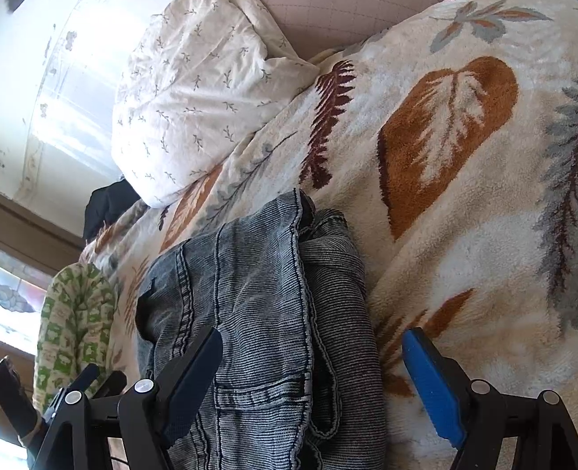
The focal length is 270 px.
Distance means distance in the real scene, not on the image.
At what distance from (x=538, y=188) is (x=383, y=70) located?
20.9 cm

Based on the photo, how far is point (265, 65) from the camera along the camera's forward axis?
0.283 metres

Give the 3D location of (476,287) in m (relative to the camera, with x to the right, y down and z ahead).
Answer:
(0.090, 0.024, 0.108)

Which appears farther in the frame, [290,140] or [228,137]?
[228,137]

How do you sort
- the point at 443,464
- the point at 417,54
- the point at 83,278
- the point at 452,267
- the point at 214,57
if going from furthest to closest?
1. the point at 83,278
2. the point at 214,57
3. the point at 417,54
4. the point at 452,267
5. the point at 443,464

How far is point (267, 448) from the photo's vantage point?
94 mm

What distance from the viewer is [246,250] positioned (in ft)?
0.592

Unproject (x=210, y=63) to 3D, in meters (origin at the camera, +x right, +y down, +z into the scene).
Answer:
(-0.113, -0.241, 0.319)

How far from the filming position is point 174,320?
18.0 cm

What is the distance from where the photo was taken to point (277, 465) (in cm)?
8.0

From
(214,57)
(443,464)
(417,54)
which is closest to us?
(443,464)

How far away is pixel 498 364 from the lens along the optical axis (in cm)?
8.4

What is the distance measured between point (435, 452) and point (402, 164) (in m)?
0.174

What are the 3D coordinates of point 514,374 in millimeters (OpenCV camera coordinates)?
(97, 59, 76)

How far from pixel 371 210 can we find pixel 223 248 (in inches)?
4.07

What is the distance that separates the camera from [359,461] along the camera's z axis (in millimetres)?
84

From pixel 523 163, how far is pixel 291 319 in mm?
159

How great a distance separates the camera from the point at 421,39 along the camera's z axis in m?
0.228

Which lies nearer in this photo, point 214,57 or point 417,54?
point 417,54

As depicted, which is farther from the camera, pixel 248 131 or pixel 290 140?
pixel 248 131

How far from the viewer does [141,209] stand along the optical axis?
55.3cm

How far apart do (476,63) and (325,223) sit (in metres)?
0.196

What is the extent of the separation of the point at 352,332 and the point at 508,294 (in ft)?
0.262
